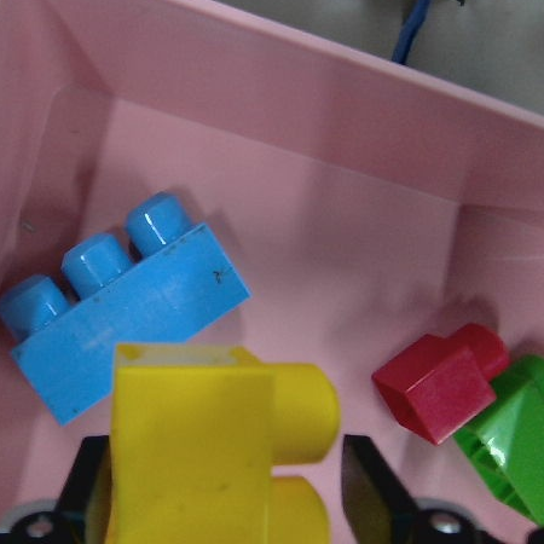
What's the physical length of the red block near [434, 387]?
0.066m
